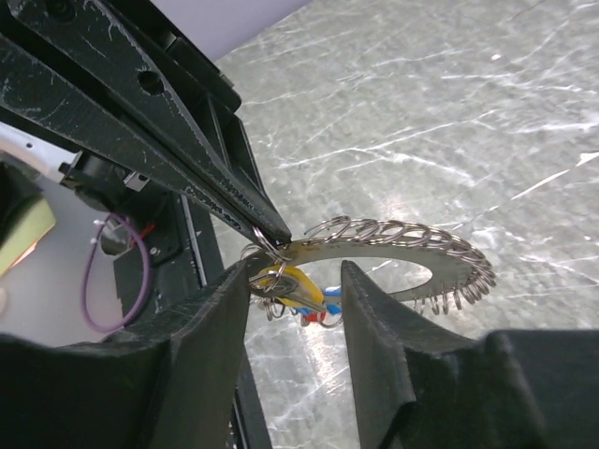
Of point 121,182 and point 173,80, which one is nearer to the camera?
point 173,80

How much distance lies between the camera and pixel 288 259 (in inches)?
6.64

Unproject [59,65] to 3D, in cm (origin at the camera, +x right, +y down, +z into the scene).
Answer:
(-8.5, -5.5, 12.6)

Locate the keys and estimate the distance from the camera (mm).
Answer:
(295, 285), 182 mm

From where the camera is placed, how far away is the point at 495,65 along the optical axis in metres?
0.460

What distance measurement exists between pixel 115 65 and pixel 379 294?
0.389 ft

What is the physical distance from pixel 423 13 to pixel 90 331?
66.3cm

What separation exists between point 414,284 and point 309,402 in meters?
0.160

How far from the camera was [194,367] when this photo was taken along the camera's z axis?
76 mm

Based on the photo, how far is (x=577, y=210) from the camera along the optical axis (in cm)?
35.6

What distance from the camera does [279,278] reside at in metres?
0.175

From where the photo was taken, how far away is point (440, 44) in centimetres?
50.8

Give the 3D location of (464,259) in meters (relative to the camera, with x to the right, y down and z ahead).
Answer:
(0.079, 0.018, 0.183)

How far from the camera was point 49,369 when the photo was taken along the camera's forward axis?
3.9 centimetres

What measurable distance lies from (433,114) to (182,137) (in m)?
0.395

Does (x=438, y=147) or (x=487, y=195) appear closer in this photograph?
(x=487, y=195)

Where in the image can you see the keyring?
[394, 253]

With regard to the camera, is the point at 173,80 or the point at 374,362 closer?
the point at 374,362

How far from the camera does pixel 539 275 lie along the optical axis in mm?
343
